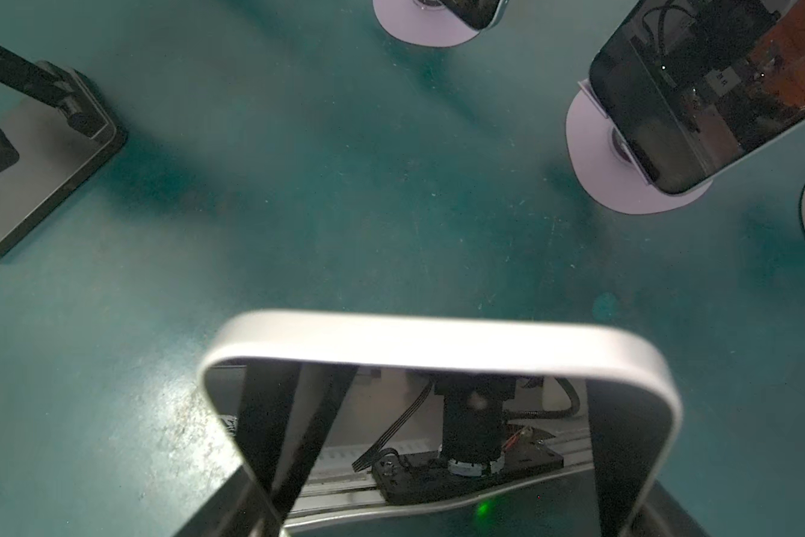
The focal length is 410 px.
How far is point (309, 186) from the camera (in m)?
0.25
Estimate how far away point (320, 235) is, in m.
0.24
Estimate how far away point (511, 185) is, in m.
0.24
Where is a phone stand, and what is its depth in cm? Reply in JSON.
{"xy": [609, 175], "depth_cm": 23.3}
